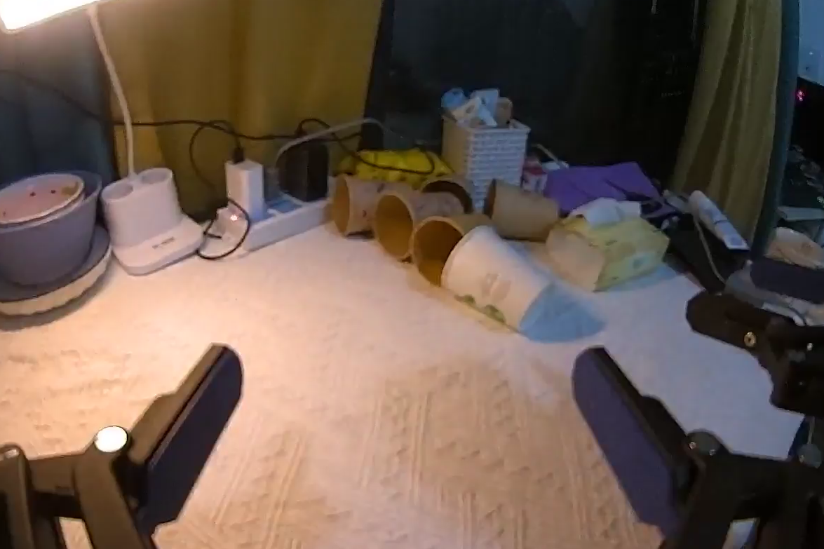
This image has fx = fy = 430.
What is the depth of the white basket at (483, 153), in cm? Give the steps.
True size ~ 11.1 cm
Edge pixels: (446, 162), (523, 166)
Size in pixels = sqrt((523 - 446)**2 + (166 - 162)**2) = 77 px
Distance from the camera = focal length * true size / size in pixels = 430 * 11.1 / 77 = 62.0 cm
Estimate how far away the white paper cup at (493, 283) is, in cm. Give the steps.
True size ~ 6.1 cm
Edge pixels: (475, 307), (519, 253)
Size in pixels = sqrt((519 - 475)**2 + (307 - 253)**2) = 70 px
Distance from the camera = focal length * true size / size in pixels = 430 * 6.1 / 70 = 37.5 cm
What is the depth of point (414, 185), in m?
0.553
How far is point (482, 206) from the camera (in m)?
0.615
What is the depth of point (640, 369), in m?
0.327
